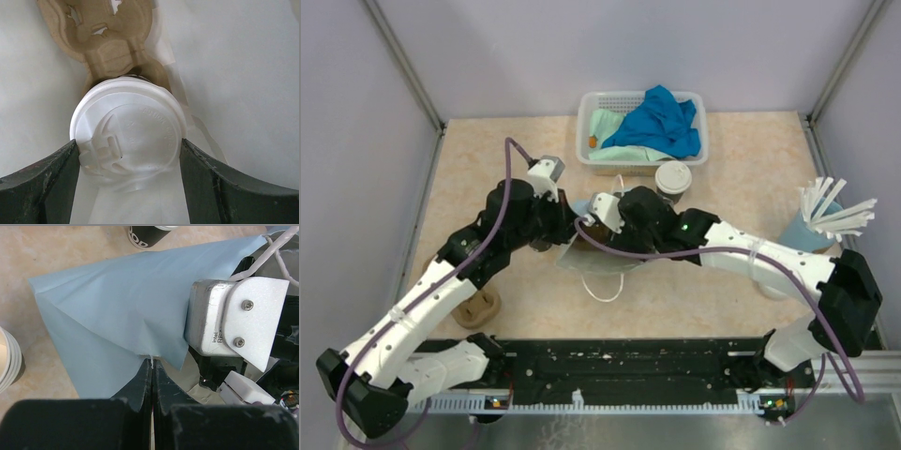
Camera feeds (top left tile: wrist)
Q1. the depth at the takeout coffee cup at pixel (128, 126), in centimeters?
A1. Close to 13.3 cm.

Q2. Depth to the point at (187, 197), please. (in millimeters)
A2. I'd say 121 mm.

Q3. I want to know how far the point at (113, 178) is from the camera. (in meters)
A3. The camera is 0.141 m from the point at (113, 178).

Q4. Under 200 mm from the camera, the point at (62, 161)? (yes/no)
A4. yes

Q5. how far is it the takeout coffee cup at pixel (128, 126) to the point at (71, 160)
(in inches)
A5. I get 1.6 in.

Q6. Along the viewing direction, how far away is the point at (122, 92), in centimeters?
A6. The depth is 12.3 cm.

